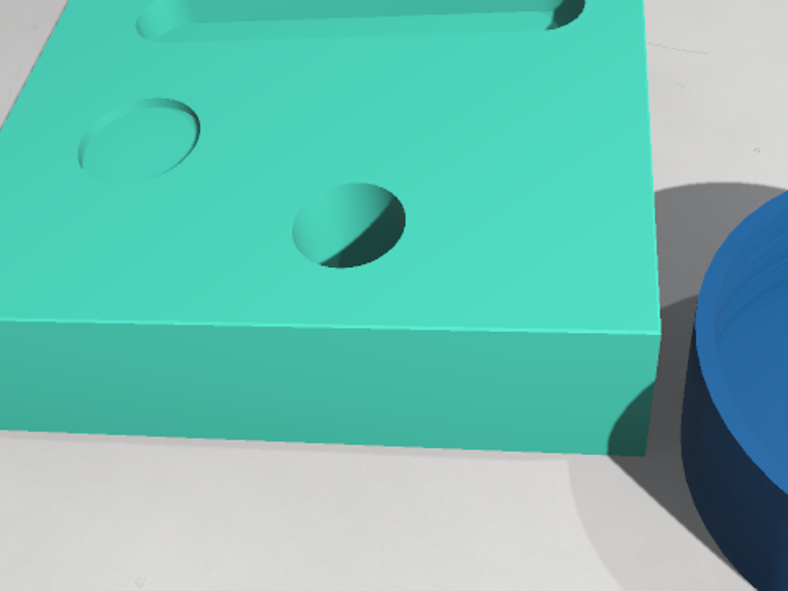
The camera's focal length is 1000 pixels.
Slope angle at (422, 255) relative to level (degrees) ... 0
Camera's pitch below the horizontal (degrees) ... 51
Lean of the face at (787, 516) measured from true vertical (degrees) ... 0
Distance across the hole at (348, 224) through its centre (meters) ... 0.025
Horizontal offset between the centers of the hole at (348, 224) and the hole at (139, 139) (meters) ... 0.063
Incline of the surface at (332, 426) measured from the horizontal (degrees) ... 90
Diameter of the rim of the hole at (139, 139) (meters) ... 0.030
